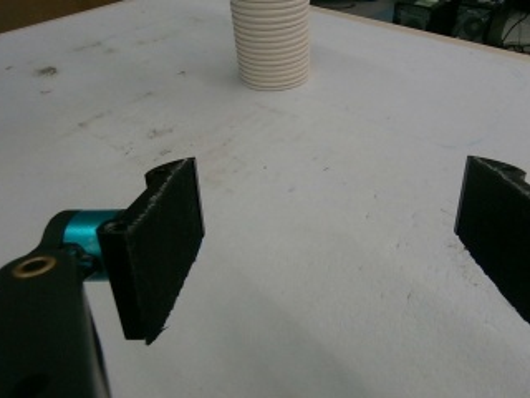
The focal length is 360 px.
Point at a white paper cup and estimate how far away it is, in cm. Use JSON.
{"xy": [270, 20], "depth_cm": 30.7}
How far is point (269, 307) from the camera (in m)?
0.182
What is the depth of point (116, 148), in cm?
28.6
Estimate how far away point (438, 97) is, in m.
0.331
